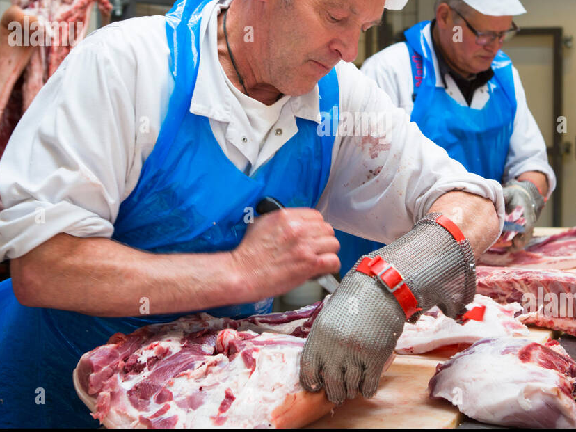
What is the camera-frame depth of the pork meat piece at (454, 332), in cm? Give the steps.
Edges: (395, 350), (528, 328)
Real size parallel to the image plane: about 32.1 cm
Apparent size = sqrt((528 - 395)^2 + (350 - 328)^2) = 135 px
Focal length: about 760 px
Distance from the camera = focal length * real size / apparent size = 760 * 32.1 / 135 = 180.7 cm
